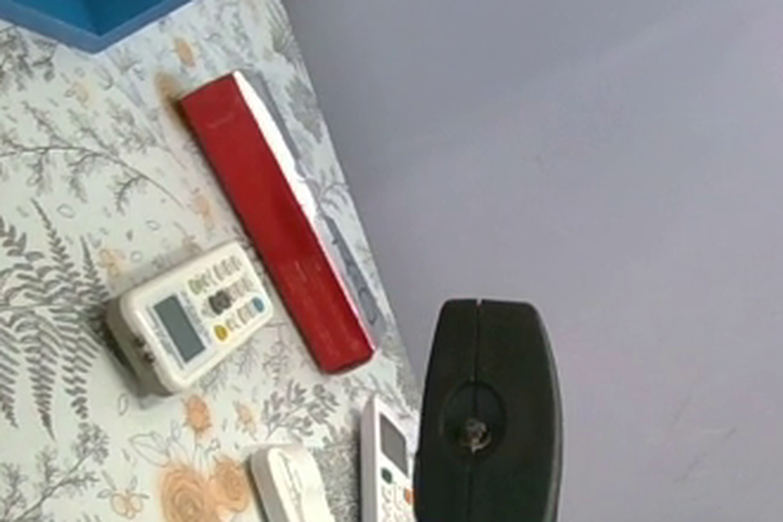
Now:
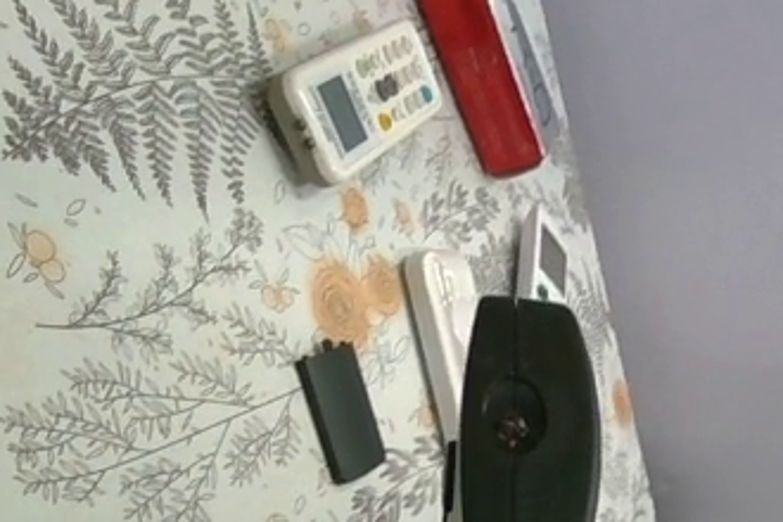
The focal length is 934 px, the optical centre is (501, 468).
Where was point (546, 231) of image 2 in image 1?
[384, 418]
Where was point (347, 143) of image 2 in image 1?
[186, 354]
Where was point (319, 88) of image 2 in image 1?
[155, 308]
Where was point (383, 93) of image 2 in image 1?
[216, 307]
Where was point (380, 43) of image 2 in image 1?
[211, 263]
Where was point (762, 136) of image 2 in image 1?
[572, 316]
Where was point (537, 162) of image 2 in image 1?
[369, 356]
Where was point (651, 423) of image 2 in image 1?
out of view
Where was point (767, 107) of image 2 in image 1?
[572, 291]
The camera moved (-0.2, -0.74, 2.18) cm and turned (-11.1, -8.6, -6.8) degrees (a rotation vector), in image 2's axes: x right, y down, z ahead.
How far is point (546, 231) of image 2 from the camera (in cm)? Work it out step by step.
Same point in image 1: (384, 418)
Lens distortion: small
With the camera's turn undone = (384, 418) rotated by (11.1, 8.6, 6.8) degrees = (541, 228)
Shift in x = 541 - 546 = -5 px, too small to triangulate
Depth by eye ≈ 60.3 cm
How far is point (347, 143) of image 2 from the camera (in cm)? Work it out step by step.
Same point in image 1: (186, 354)
Lens distortion: small
With the camera's turn undone = (186, 354) rotated by (11.1, 8.6, 6.8) degrees = (351, 142)
Shift in x = 351 - 347 = 4 px, too small to triangulate
Depth by eye ≈ 40.2 cm
